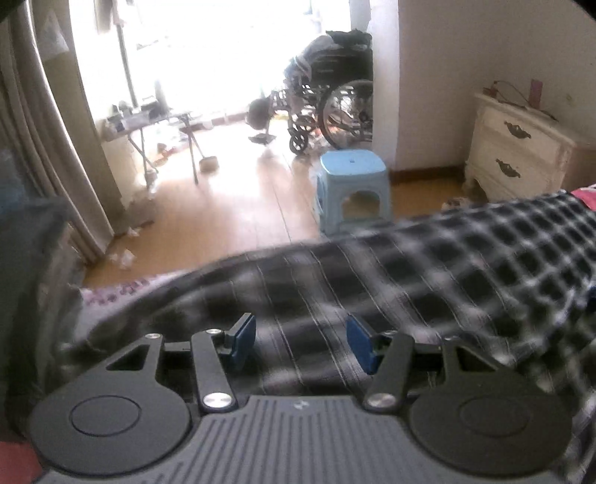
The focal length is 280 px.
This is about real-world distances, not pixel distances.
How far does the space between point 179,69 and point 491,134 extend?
2511 millimetres

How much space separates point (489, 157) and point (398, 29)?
71.2 centimetres

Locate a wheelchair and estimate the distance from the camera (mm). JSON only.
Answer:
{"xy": [328, 100], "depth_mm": 1426}

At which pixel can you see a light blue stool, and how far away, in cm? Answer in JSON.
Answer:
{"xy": [352, 186], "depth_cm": 96.2}

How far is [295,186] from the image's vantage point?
1414 millimetres

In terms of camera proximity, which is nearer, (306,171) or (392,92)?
(392,92)

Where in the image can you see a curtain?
(45, 149)

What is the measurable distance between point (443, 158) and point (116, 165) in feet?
6.016

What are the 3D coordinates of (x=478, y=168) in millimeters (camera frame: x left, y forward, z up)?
(-874, 1118, 415)

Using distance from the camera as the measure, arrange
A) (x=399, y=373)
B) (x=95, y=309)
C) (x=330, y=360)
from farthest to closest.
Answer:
(x=95, y=309)
(x=330, y=360)
(x=399, y=373)

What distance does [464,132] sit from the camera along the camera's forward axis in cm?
117.1

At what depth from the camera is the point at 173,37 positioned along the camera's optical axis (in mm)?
1724

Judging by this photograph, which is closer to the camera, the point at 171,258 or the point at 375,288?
the point at 375,288

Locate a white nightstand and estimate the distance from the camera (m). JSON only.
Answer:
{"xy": [522, 149], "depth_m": 0.803}

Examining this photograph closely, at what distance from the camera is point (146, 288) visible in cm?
29.5

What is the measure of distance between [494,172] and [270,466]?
4.545 ft

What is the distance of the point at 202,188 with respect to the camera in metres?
1.494

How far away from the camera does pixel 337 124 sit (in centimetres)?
162.8

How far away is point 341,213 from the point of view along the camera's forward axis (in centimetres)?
102.6

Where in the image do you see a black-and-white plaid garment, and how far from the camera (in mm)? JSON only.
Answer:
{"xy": [373, 283], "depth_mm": 284}

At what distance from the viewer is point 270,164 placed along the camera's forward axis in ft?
5.399

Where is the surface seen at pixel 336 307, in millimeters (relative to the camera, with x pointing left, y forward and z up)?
(-34, 265, -54)
